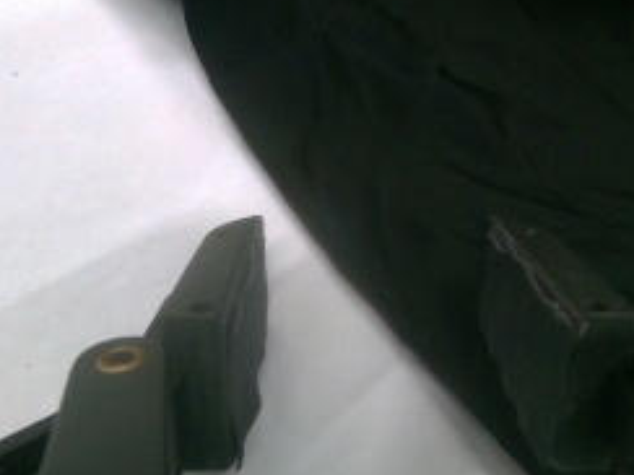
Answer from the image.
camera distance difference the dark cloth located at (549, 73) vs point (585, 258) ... 2.6 cm
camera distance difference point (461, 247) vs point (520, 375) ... 2.2 cm
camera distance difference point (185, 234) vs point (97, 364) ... 4.7 cm
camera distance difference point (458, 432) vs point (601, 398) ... 2.8 cm
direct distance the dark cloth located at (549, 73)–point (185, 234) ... 10.2 cm
